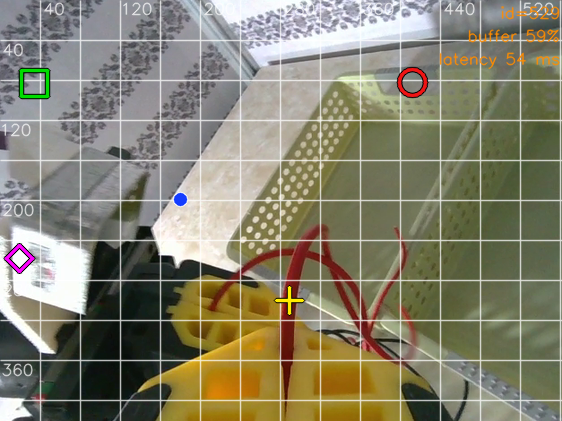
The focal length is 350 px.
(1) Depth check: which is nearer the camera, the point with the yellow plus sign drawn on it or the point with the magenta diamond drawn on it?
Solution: the point with the yellow plus sign drawn on it
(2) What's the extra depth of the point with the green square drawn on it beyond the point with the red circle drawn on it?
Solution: 17.9 centimetres
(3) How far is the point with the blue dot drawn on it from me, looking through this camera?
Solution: 71.4 centimetres
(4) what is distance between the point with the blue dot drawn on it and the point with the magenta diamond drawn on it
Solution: 61.7 centimetres
